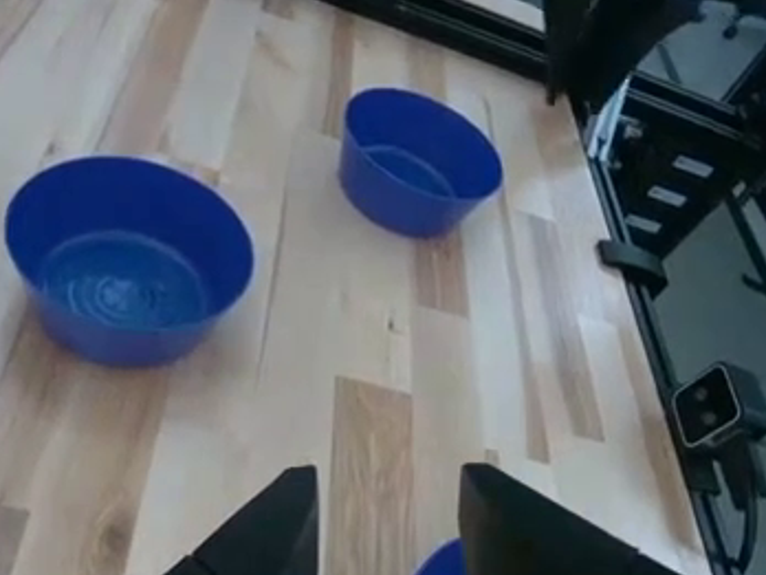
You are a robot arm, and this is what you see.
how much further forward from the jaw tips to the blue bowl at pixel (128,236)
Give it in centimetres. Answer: Roughly 31.9 cm.
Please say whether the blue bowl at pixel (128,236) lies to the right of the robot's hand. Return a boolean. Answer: False
